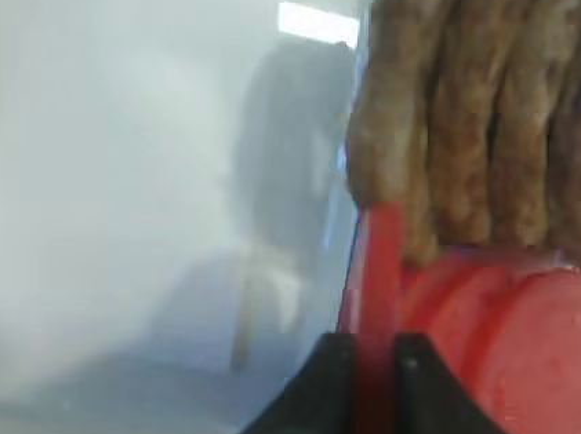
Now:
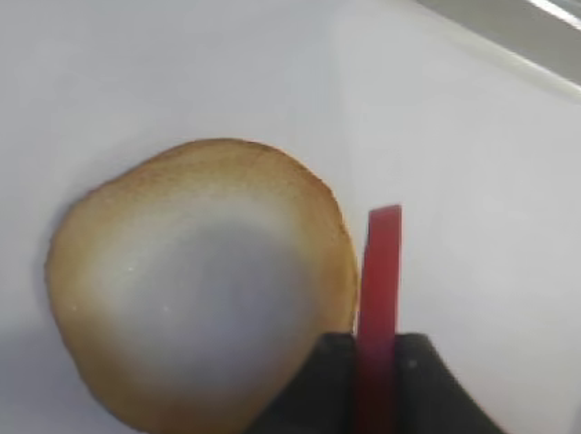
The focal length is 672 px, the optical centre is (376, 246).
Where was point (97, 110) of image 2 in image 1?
out of view
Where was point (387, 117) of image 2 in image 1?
out of view
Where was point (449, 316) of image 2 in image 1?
[67, 14]
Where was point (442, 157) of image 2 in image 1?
out of view
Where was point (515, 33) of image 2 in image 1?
out of view
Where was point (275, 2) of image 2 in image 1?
out of view
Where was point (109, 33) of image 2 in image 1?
out of view
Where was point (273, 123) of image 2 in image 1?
out of view
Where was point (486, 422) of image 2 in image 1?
on the gripper
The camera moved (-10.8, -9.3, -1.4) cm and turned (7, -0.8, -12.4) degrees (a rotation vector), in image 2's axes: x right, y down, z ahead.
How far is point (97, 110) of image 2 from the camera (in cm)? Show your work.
Match in image 1: out of view, so can't triangulate
Depth by eye ≈ 22.2 cm
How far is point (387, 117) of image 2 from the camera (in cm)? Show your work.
Match in image 1: out of view, so can't triangulate
Depth by eye ≈ 24.1 cm
